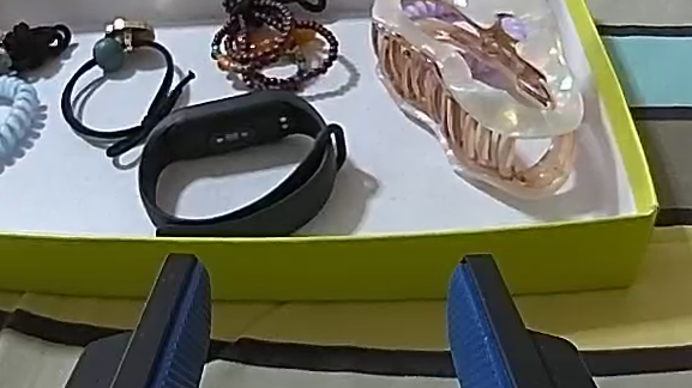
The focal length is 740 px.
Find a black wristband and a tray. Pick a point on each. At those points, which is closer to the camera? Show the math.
Black wristband: pixel (218, 127), depth ≈ 24.1 cm
Tray: pixel (52, 247), depth ≈ 18.8 cm
Comparison: 18.8 < 24.1
Answer: tray
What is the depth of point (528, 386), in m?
0.08
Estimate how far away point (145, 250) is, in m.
0.19
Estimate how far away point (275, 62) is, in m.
0.28
